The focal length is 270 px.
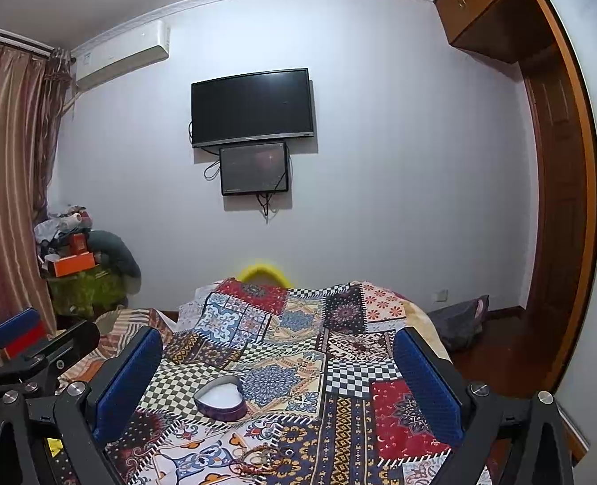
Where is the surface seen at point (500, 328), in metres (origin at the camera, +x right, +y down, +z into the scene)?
(1.576, 0.631, 1.615)

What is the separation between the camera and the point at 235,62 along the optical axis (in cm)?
146.2

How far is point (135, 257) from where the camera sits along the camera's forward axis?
5.597 ft

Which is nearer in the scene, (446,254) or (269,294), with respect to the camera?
(269,294)

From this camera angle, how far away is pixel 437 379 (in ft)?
0.25

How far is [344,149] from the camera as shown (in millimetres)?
1558

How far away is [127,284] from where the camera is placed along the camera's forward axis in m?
1.75

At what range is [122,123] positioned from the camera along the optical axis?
5.055 ft

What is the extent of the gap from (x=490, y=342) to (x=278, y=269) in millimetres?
1586

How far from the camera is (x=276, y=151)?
1503 millimetres

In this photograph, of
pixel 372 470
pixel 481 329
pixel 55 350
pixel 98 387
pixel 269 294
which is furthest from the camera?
pixel 481 329

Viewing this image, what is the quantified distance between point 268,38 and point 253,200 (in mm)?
1101

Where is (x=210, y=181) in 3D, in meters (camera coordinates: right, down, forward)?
(-0.538, -0.383, 1.612)

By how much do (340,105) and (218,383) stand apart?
1571mm

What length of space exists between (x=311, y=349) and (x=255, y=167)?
116.6 cm

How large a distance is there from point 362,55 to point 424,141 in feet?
2.22

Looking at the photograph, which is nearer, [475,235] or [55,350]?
[55,350]

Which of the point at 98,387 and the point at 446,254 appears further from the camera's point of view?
the point at 446,254

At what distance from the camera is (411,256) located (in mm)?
1666

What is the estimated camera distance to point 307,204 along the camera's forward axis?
1624mm

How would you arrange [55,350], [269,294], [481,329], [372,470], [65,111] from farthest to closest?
[65,111] → [481,329] → [269,294] → [372,470] → [55,350]

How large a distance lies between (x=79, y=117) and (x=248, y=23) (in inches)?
59.64

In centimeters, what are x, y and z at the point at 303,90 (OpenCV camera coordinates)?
(4.6, -88.5, 143.6)
